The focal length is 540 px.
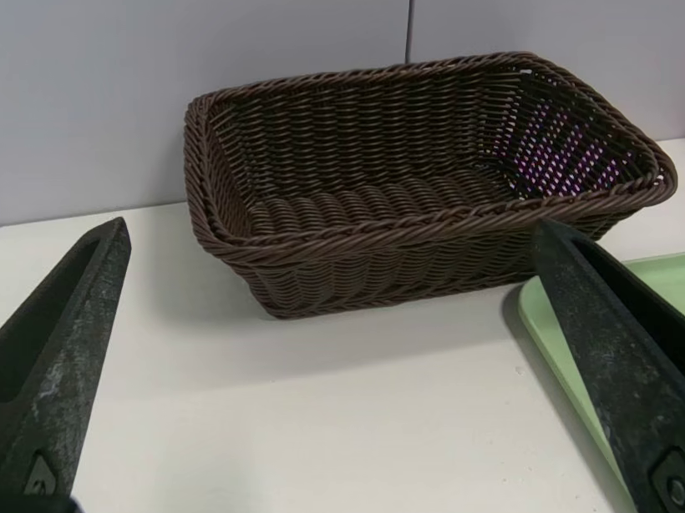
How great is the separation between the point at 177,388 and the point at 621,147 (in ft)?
1.087

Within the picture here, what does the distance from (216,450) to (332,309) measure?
123 millimetres

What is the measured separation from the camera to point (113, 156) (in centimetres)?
44.3

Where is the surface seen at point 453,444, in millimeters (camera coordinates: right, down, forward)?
(62, 107, 316)

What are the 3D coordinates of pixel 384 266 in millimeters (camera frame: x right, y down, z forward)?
(25, 6, 343)

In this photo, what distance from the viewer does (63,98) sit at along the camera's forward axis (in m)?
0.401

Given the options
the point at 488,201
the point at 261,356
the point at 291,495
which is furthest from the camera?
the point at 488,201

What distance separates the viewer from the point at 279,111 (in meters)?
0.436

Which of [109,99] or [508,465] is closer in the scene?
[508,465]

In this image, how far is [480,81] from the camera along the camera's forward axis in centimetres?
46.0

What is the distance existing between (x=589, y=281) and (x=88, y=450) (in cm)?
30.5

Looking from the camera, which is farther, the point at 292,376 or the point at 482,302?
the point at 482,302

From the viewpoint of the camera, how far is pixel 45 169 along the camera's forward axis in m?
0.437

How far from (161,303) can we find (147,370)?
61 millimetres

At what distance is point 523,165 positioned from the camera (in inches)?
18.60

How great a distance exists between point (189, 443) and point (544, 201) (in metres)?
0.251

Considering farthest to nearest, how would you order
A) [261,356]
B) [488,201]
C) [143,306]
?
[488,201] > [143,306] > [261,356]

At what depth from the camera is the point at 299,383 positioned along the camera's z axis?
0.344 meters

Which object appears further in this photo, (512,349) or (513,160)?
(513,160)

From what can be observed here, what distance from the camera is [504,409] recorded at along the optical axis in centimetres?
33.2

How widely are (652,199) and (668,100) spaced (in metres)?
0.260

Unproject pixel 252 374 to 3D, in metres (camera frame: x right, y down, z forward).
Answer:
(-0.059, 0.077, 0.348)

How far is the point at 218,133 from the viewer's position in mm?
416
